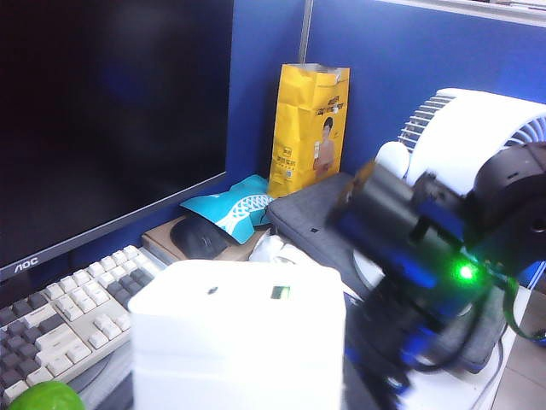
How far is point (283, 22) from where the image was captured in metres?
0.780

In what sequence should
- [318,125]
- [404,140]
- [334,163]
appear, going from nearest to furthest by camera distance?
[404,140], [318,125], [334,163]

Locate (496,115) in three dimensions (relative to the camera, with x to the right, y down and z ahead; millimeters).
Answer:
(243, -102, 439)

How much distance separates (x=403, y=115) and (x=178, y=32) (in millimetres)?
489

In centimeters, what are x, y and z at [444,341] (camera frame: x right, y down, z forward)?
(23.2, 19.2, 55.3)

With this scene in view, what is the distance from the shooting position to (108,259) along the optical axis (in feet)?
1.962

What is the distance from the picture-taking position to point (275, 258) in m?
0.635

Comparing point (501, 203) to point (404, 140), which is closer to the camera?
point (501, 203)

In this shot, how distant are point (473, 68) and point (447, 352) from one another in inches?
18.48

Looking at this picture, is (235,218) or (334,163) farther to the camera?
(334,163)

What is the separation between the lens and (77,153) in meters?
0.405

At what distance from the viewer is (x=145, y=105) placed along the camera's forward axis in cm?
45.0

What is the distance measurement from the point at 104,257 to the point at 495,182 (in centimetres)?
60.5

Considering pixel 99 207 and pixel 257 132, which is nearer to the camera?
pixel 99 207

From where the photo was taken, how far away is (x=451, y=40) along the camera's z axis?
0.678 metres

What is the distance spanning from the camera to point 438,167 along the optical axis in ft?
1.528

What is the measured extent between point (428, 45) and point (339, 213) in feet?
1.906

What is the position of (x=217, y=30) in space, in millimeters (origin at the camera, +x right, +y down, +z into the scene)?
(-79, -223, 493)

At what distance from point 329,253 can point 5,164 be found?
0.452m

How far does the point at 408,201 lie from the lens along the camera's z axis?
0.249 metres

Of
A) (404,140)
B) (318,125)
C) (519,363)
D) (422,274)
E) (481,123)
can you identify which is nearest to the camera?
(422,274)

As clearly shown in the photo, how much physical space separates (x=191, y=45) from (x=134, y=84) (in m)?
0.090

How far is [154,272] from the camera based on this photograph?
23.82 inches
